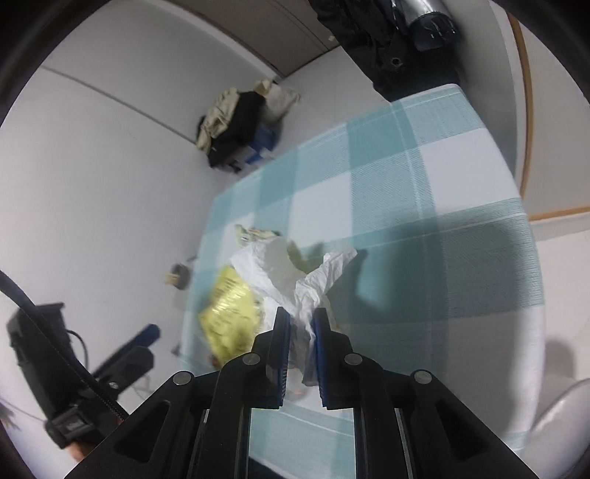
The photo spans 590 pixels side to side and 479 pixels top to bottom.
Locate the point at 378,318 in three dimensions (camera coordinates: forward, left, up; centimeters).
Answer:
(14.2, -5.2, -4.2)

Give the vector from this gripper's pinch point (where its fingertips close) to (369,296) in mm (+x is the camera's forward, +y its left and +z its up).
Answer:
(22, -47, 8)

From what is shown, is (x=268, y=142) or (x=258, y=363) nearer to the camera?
(x=258, y=363)

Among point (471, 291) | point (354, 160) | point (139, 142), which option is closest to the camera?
point (471, 291)

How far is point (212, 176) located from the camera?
1.242m

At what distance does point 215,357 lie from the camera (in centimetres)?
22.4

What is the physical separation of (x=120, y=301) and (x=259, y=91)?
58.86 inches

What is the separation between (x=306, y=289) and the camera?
11.9cm

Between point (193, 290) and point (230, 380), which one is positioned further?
point (193, 290)

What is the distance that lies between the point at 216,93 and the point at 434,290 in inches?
73.74

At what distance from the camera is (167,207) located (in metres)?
1.015

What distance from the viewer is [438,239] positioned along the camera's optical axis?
0.423ft

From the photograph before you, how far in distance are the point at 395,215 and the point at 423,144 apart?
7.1cm

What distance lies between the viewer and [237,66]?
1.506 metres

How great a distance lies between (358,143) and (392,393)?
217mm

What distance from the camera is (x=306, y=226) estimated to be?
0.714 ft

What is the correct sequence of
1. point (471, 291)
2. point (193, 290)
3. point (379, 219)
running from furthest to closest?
point (193, 290)
point (379, 219)
point (471, 291)

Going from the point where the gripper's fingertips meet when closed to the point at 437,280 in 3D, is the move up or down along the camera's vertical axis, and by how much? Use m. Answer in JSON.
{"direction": "up", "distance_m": 0.021}

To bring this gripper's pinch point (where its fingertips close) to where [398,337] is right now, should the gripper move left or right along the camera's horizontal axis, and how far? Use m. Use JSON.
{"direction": "right", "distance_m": 0.061}

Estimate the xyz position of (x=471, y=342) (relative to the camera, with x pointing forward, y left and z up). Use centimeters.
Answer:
(9.4, -9.6, -4.9)

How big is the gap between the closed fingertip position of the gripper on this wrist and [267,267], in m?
0.036

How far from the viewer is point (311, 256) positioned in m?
0.202

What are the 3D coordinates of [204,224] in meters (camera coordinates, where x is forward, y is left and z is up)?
(1.176, 0.530, 0.175)

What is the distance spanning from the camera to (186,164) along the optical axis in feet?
3.645

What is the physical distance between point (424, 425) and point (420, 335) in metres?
0.085

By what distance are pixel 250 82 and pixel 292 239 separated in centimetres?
216.3
